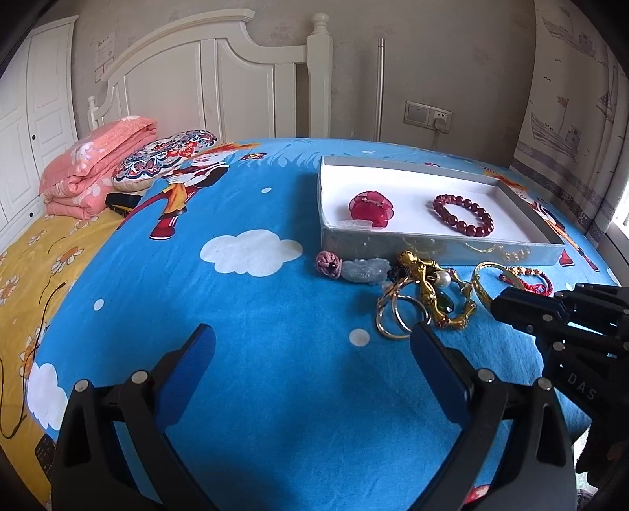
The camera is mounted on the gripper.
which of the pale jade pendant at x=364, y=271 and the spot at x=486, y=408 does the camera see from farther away the pale jade pendant at x=364, y=271
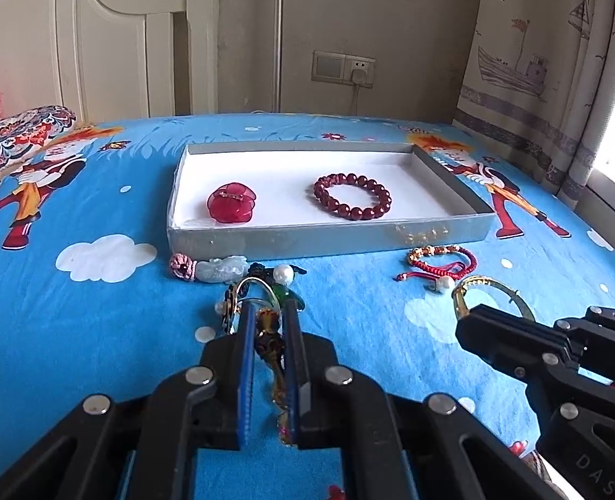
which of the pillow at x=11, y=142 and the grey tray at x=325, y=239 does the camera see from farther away the pillow
